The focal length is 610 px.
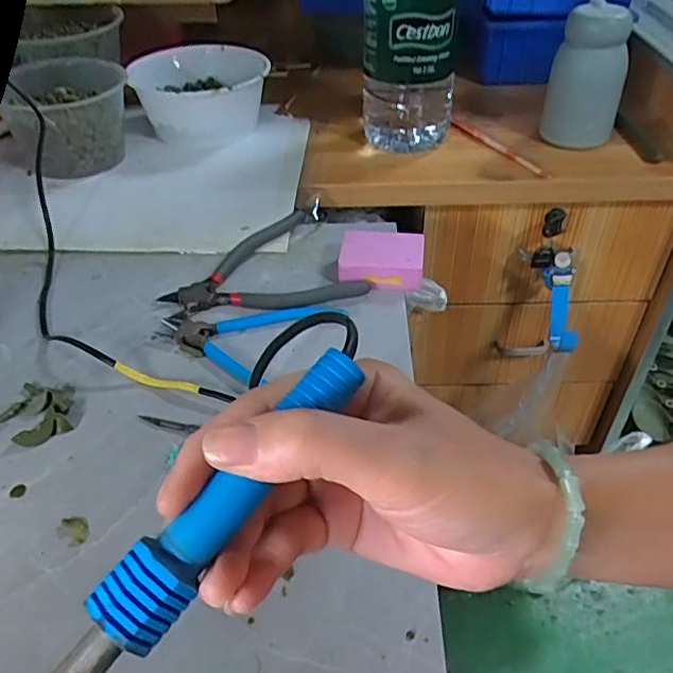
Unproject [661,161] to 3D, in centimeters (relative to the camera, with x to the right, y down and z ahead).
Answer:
(36.6, -19.7, 69.0)

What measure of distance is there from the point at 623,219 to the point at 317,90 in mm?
507

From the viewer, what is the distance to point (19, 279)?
0.59 metres

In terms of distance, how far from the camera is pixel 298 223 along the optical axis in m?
0.63

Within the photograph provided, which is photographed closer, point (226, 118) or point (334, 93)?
point (226, 118)

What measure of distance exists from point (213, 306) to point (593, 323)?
547 millimetres

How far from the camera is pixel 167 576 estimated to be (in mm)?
180

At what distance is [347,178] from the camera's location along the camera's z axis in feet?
2.29

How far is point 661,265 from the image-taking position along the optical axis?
768mm

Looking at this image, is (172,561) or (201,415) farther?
(201,415)

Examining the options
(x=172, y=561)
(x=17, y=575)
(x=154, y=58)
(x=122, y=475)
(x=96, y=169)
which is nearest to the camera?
(x=172, y=561)

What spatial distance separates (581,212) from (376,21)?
31.9 cm

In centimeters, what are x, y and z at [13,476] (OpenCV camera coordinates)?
(-21.5, 9.3, 40.7)

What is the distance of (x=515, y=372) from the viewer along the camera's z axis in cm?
89.3

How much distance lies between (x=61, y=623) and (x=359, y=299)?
326mm

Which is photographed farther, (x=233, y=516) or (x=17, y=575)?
(x=17, y=575)

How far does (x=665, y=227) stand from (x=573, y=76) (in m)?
0.22

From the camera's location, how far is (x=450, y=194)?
69.8 cm

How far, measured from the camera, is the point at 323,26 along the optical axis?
1049 millimetres

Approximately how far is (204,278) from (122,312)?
0.08 m

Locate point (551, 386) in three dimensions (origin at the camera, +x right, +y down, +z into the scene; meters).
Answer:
(0.276, 0.065, 0.788)

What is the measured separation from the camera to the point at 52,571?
355 mm

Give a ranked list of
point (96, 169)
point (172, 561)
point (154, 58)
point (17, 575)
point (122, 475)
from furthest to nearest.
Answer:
point (154, 58)
point (96, 169)
point (122, 475)
point (17, 575)
point (172, 561)
